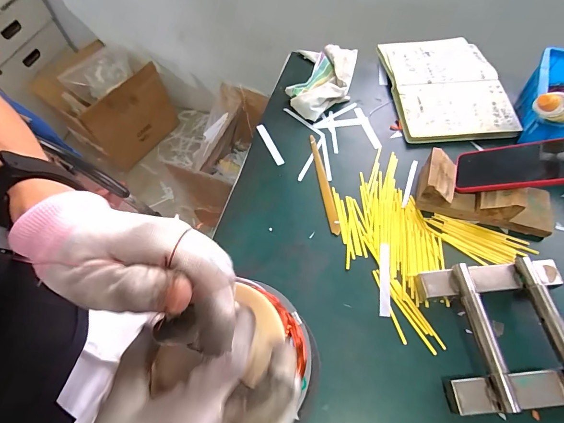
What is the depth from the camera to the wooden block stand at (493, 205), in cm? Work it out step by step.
Edges: (418, 176), (552, 208)
Actual size across the view ≈ 22.0 cm
Size in the image = √((552 - 418)² + (208 - 176)²) = 138 px
Focal length ≈ 330 px
Distance from the camera = focal length · actual size / size in the image = 330 · 22.0 / 138 = 52.6 cm
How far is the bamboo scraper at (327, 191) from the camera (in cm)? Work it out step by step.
Edges: (312, 135), (337, 235)
Actual size across the view ≈ 18.6 cm
Size in the image = √((337 - 312)² + (235 - 135)²) = 103 px
Distance from the camera = focal length · actual size / size in the image = 330 · 18.6 / 103 = 59.6 cm
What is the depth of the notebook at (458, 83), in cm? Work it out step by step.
Edges: (378, 45), (521, 130)
Actual size across the view ≈ 34.4 cm
Size in the image = √((521 - 378)² + (130 - 45)²) = 166 px
Distance from the camera = focal length · actual size / size in the image = 330 · 34.4 / 166 = 68.4 cm
